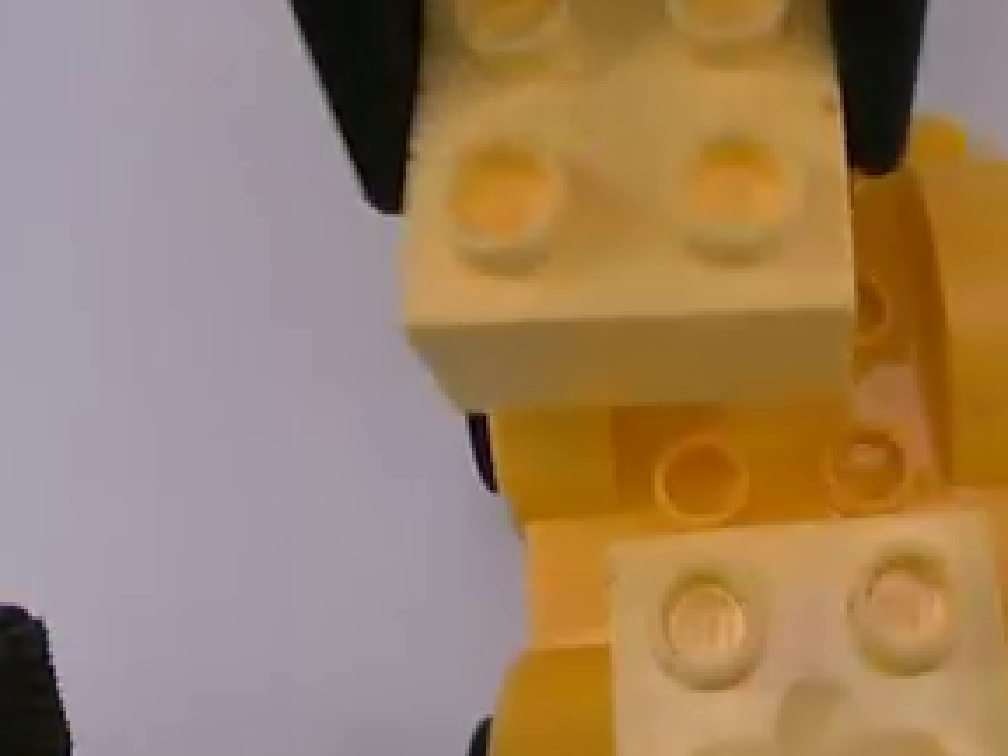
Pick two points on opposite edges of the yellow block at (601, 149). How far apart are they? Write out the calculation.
Actual span ~ 3.1 cm
Edges: (412, 162), (842, 134)
Span in pixels = sqrt((842 - 412)**2 + (162 - 134)**2) = 431 px
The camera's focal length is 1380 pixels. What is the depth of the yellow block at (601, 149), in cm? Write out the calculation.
Distance from the camera = focal length * actual span / span in pixels = 1380 * 3.1 / 431 = 9.9 cm
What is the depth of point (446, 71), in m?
0.104
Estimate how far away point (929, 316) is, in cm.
12.6
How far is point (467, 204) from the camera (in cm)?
10.0
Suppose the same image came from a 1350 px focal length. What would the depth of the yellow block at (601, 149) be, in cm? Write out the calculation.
Distance from the camera = focal length * actual span / span in pixels = 1350 * 3.1 / 431 = 9.7 cm
